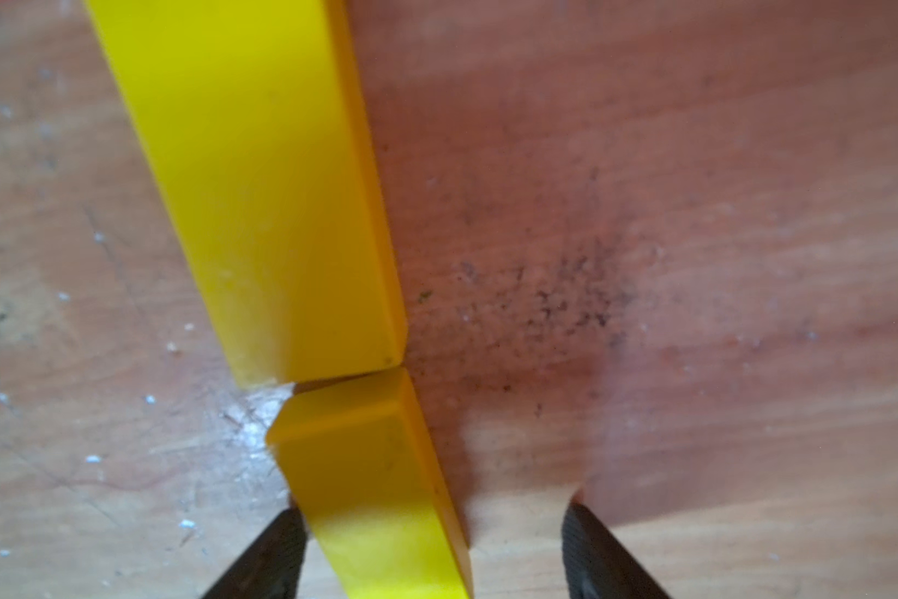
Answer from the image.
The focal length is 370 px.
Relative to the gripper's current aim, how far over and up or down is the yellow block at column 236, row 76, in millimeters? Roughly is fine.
28 left / 93 up
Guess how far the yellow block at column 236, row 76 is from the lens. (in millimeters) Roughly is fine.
51
